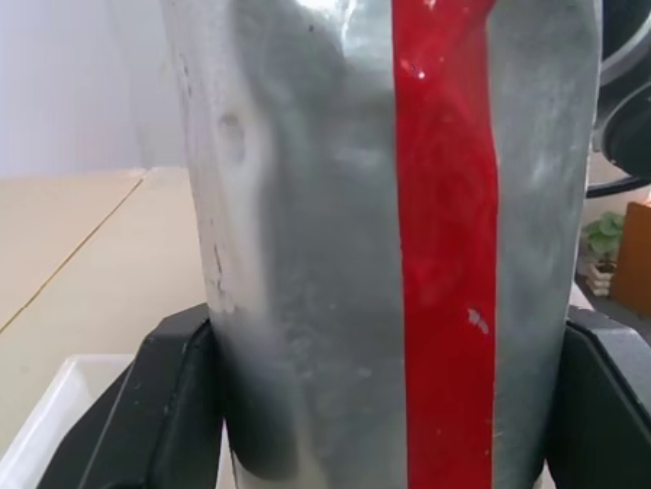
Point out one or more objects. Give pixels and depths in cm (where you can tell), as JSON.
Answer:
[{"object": "jar", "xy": [376, 254], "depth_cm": 6.2}, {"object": "box", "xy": [38, 438]}]

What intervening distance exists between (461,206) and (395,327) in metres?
0.015

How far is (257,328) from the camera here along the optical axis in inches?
2.72

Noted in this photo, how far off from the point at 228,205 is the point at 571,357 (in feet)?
0.163

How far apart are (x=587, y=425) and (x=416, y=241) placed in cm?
3.6

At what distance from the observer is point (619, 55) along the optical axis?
250 mm

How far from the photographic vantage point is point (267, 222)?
6.4 centimetres

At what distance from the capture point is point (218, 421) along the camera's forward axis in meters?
0.085

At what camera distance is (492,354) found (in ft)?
0.219

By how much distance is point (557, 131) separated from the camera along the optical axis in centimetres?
6.6

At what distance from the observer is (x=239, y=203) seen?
0.065m

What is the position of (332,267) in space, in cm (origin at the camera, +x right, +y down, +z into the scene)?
(0.1, 0.3, 6.3)

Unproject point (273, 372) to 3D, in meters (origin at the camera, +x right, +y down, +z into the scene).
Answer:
(-0.006, 0.016, 0.070)

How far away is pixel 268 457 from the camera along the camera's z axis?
0.250 ft

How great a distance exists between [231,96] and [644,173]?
0.281m
